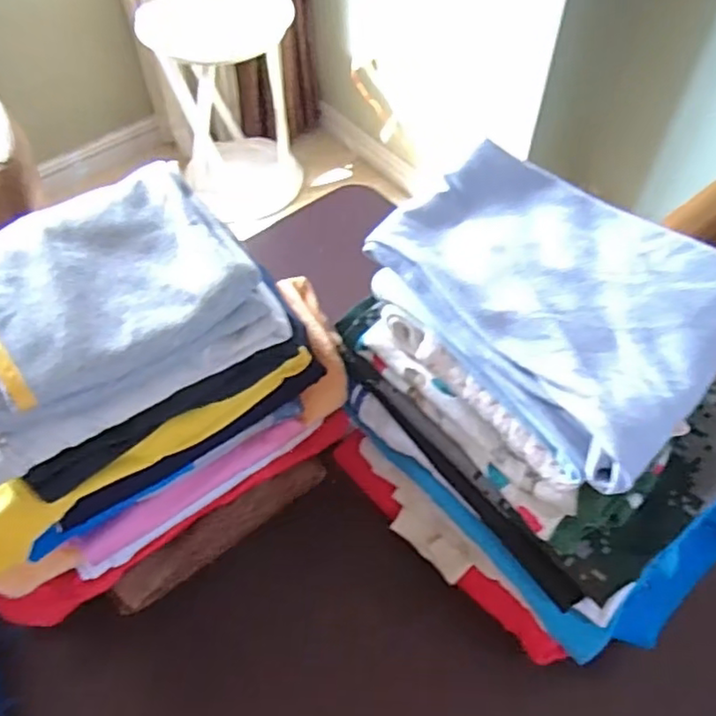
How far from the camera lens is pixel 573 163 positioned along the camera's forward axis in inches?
68.35

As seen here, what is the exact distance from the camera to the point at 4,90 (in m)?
1.956

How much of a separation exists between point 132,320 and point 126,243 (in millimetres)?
71

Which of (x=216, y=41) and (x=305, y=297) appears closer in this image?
(x=305, y=297)

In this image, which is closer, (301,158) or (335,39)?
(335,39)

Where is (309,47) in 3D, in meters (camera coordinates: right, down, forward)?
(-0.167, -1.061, 2.167)

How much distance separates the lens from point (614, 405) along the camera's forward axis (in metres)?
0.368

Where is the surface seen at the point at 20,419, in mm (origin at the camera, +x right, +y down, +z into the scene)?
(-206, 38, 386)

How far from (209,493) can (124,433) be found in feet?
0.495

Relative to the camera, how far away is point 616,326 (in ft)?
1.327

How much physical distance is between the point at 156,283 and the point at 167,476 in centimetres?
16.5

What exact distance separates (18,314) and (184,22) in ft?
5.462

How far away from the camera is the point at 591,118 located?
5.877ft

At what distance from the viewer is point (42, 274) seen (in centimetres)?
40.3

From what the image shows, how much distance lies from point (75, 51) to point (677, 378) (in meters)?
2.176

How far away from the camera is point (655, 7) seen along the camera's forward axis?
60.36 inches

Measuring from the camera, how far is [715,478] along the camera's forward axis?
47.0 cm

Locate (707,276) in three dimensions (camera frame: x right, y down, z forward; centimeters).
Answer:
(22.2, -5.2, 41.0)

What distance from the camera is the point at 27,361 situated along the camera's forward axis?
14.60 inches

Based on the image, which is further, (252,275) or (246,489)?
(246,489)

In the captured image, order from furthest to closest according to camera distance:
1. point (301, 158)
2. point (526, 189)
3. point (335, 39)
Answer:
point (301, 158) → point (335, 39) → point (526, 189)

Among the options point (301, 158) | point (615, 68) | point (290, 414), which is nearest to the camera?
point (290, 414)

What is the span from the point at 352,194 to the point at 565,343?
66.7cm
